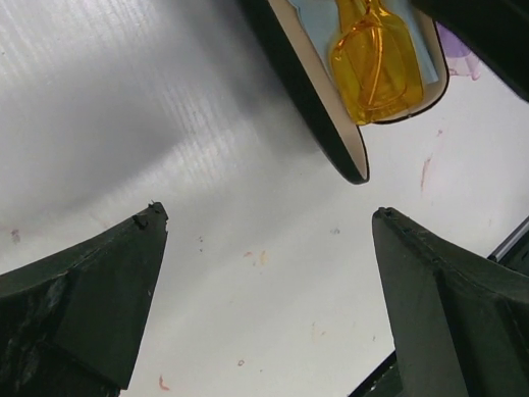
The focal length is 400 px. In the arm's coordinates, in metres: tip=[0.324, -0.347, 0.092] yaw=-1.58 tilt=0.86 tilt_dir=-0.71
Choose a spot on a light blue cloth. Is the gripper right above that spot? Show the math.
Light blue cloth: at (320, 19)
Where the gripper would land: (191, 174)
Offset right in the picture ~ 0.065 m
Offset up in the picture ~ 0.077 m
Picture right, in the arm's axes = (cos(yaw), sin(yaw)) = (cos(-1.58), sin(-1.58)) = (-0.009, -1.000)
Picture up, in the arm's axes = (-sin(yaw), cos(yaw)) = (1.000, -0.009)
Move = offset right * picture right + offset up * picture up = 0.065 * (-0.009, -1.000) + 0.077 * (1.000, -0.009) = (0.076, -0.066) m
Goal = tip + move = (0.324, -0.347) + (0.076, -0.066) = (0.400, -0.413) m
Length of the move = sqrt(0.076**2 + (-0.066)**2) = 0.101 m
Lined up (within 0.02 m)? 0.101 >= 0.02, so no
